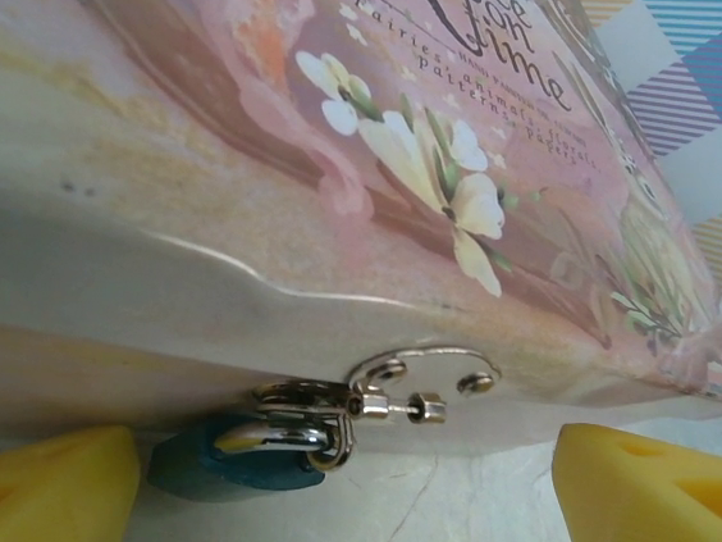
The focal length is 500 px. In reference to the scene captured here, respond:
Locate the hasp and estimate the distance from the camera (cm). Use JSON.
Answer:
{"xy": [425, 369], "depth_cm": 6.4}

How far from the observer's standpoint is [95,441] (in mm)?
80

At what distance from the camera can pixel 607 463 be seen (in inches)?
3.08

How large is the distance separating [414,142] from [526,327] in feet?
0.09

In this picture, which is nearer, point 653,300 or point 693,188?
point 653,300

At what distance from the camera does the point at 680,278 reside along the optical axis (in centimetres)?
12.0

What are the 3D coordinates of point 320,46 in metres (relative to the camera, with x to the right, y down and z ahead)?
(-0.005, -0.027, 0.060)

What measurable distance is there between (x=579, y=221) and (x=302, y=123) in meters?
0.06

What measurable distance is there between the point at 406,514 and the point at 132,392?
0.342 ft

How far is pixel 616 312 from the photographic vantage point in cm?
8.6

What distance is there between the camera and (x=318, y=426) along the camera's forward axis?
0.08 metres

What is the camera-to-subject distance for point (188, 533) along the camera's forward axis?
10.7cm

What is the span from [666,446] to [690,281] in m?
0.06

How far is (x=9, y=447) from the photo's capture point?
92 mm

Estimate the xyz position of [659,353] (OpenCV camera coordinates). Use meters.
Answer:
(0.054, 0.015, 0.092)

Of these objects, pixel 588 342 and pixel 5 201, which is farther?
pixel 588 342

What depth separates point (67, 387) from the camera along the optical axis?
6.7cm

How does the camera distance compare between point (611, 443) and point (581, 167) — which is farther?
point (581, 167)

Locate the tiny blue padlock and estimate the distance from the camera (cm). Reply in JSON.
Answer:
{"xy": [233, 465], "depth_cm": 8.4}
